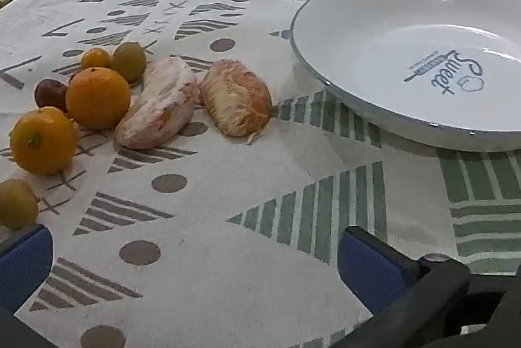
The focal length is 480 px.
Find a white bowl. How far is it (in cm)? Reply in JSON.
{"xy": [466, 60], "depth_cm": 27.4}
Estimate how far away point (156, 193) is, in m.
0.240
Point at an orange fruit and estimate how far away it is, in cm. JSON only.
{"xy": [43, 138], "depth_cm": 25.4}
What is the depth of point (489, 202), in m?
0.188
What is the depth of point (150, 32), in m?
0.386
